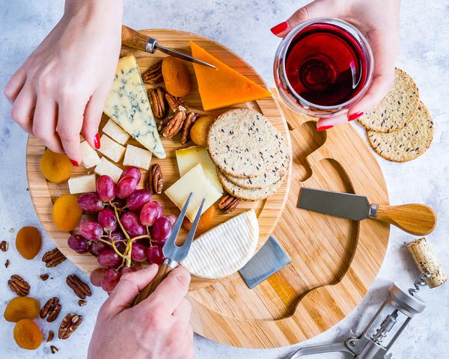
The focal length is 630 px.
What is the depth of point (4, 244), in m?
0.65
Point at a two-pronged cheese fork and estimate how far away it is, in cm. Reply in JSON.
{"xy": [172, 251], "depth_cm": 51.2}
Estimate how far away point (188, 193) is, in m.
0.58
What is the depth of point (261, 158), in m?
0.58
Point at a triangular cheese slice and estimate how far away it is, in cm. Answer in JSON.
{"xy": [222, 83], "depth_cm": 57.8}
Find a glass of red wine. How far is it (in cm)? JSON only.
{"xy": [323, 67], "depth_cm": 51.5}
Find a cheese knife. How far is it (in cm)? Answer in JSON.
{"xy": [366, 209], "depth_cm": 61.2}
